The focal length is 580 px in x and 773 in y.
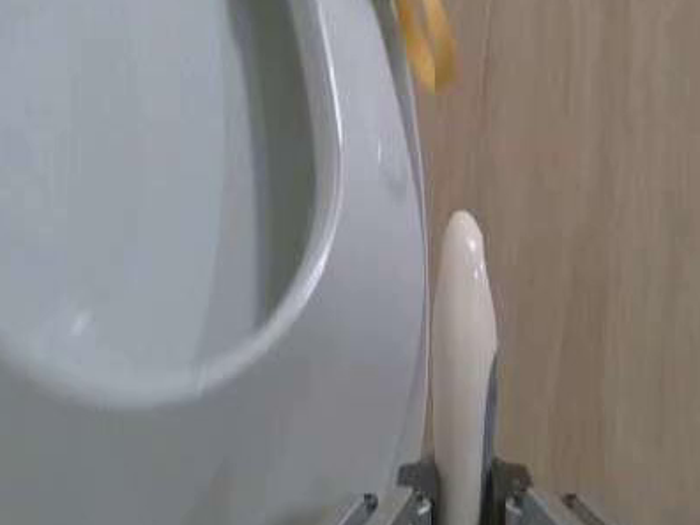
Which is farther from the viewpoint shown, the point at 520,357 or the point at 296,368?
the point at 520,357

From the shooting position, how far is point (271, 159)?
1.104 ft

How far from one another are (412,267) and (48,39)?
18.7 centimetres

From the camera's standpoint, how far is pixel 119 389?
205 mm

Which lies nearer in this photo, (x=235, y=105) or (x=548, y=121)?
(x=235, y=105)

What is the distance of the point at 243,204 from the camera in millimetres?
331

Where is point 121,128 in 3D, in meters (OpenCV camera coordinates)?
(-0.101, -0.045, 0.277)

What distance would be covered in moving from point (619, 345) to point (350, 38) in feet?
1.270

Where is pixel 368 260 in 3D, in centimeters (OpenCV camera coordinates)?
(1.0, -0.1, 30.2)

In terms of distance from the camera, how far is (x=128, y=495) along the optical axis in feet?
0.713

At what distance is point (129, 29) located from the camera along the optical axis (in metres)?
0.288

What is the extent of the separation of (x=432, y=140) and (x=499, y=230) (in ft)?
0.481

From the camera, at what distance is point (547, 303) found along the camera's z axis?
61.5 centimetres

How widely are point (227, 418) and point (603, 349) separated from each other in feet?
1.482

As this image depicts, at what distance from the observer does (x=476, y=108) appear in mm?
732

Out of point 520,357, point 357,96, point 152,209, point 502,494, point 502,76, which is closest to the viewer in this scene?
point 502,494

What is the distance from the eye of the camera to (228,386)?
23.8 centimetres
